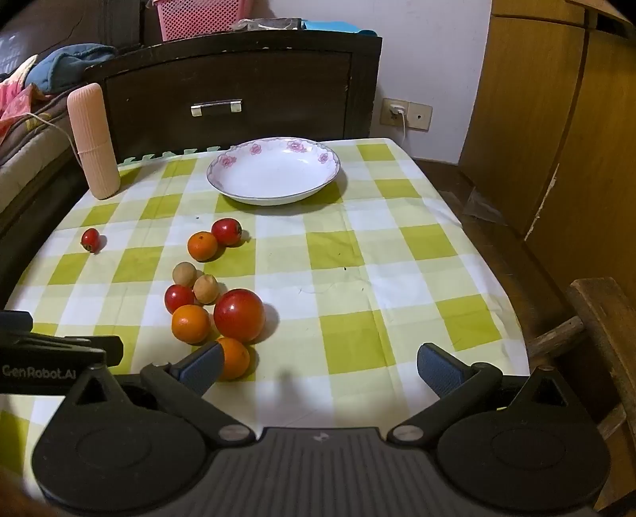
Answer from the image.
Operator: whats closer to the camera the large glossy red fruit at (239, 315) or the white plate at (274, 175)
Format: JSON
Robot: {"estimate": "large glossy red fruit"}
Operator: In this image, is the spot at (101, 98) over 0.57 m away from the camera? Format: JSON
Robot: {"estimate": false}
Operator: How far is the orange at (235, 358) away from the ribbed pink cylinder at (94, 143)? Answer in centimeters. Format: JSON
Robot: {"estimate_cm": 38.1}
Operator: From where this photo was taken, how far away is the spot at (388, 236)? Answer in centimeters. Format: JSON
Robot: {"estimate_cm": 33.3}
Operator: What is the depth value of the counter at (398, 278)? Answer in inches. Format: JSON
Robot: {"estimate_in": 11.4}
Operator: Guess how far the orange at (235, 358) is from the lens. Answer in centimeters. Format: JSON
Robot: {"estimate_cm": 20.2}
